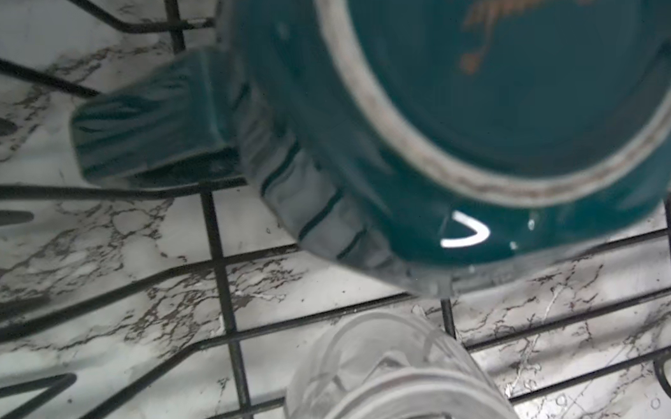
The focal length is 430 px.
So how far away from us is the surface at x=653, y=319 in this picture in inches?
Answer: Roughly 7 in.
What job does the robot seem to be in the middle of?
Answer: Loading or unloading a dish rack
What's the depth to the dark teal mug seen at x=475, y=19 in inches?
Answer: Roughly 2 in.
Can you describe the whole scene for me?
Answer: A glossy teal piece of crockery with a handle sits upside down on a dark wire rack, with its base facing the camera. A clear, see-through item is below it at the bottom edge. Under the rack is a white surface with dark marble-like veins.
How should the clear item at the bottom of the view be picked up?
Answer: Grip it gently and lift it slowly, since it looks like it could be breakable.
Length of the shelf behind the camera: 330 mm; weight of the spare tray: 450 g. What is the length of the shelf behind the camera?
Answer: The shelf behind the camera is 330 mm long.
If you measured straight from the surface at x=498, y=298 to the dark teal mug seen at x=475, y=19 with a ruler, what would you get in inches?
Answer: Roughly 6 in.
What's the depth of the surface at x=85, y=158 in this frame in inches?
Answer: Roughly 4 in.
